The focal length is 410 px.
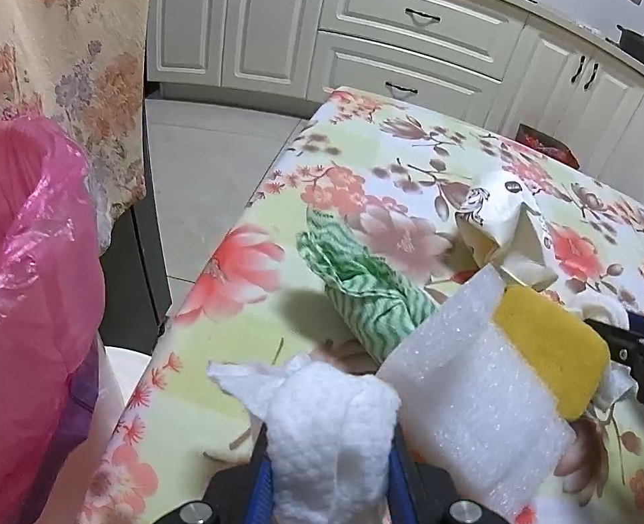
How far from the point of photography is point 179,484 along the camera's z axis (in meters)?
0.139

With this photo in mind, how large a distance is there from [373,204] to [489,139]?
8.97 inches

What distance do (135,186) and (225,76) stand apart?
4.231 feet

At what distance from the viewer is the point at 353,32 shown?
55.38 inches

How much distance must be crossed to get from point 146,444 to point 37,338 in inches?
2.54

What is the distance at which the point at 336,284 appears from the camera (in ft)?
0.617

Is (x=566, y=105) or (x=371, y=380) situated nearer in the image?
(x=371, y=380)

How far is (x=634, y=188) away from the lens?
124.4cm

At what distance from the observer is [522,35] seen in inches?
49.17

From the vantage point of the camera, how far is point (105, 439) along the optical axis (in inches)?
6.66

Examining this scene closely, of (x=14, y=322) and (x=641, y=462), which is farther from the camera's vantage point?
(x=641, y=462)

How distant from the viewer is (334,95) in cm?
43.0

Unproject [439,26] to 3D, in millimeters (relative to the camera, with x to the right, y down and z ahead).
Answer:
(422, -902, 1319)

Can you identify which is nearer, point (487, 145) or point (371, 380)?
point (371, 380)

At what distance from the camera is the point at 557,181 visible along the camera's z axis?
0.394 metres

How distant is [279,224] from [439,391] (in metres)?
0.155

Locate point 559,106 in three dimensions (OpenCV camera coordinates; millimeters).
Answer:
(937, -673, 1384)

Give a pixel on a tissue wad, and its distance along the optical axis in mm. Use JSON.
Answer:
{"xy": [334, 424], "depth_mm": 96}
